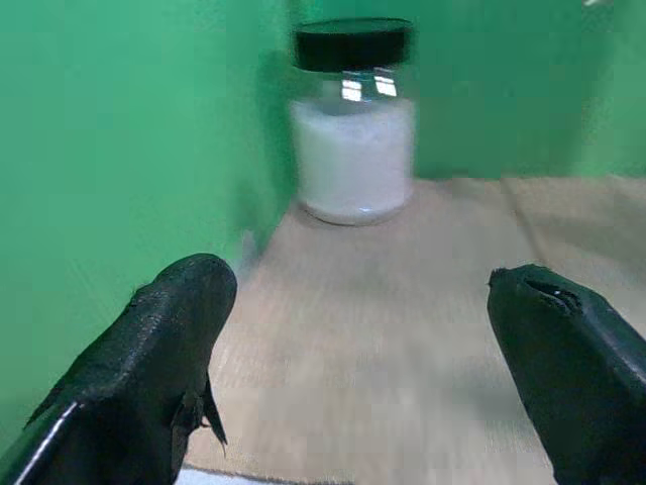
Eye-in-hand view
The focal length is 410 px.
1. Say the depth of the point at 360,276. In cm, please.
32.1 cm
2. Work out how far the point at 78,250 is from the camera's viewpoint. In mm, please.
168 mm
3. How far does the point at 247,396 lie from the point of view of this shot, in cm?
23.6 cm
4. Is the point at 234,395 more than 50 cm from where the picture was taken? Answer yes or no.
No
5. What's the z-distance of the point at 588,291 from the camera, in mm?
75 mm
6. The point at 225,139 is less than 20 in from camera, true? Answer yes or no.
Yes
